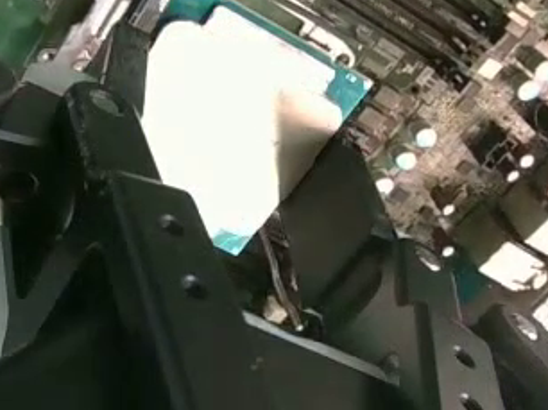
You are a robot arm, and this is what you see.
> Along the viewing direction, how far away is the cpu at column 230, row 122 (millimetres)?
143 mm
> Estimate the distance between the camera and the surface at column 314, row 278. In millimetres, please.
139 mm
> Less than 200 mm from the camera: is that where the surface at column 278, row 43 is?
Yes
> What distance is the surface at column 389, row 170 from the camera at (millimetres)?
301 mm
